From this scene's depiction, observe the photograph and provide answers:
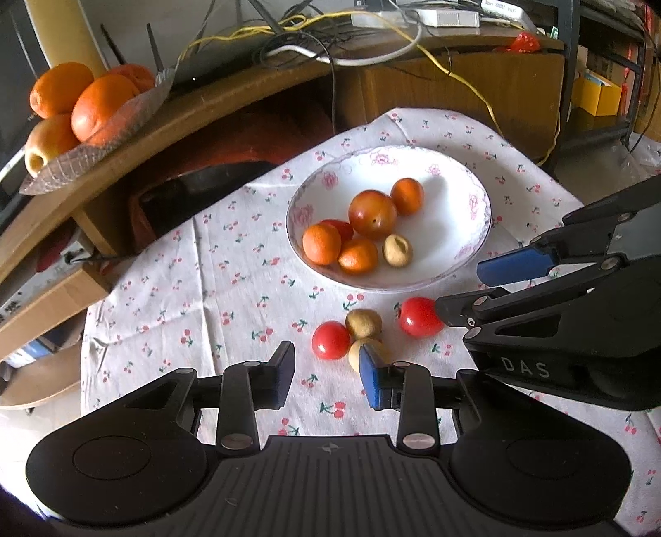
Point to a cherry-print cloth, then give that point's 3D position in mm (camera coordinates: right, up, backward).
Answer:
[231, 289], at (-91, -10, -277)

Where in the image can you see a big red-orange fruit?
(372, 214)

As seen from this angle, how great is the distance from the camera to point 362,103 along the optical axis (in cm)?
38.6

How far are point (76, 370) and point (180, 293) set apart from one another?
402 millimetres

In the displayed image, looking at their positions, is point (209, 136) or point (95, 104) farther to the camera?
point (209, 136)

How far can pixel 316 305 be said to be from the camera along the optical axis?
25.1 centimetres

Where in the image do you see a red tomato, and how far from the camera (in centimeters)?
(331, 341), 20.7 centimeters

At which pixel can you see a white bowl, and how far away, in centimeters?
(467, 248), 22.2 centimeters

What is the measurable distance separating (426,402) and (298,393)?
15.1 centimetres

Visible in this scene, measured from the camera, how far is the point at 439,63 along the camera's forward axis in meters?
0.32

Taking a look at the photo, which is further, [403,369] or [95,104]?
[95,104]

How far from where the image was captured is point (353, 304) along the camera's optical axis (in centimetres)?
24.5

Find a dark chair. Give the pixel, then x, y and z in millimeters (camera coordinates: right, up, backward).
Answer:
(198, 190), at (-192, 129, -410)

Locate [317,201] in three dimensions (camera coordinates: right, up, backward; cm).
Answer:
(-1.2, 7.5, -29.5)

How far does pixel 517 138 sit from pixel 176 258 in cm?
56.9

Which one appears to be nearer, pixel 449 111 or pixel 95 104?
pixel 95 104

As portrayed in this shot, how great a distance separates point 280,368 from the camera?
111 mm

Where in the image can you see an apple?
(82,108)

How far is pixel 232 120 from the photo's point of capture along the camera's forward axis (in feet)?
1.29

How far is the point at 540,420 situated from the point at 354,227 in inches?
8.42

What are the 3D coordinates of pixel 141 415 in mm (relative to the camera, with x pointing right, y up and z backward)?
(-48, -35, -62)

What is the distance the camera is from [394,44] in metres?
0.29

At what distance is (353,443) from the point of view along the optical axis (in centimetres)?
6.0
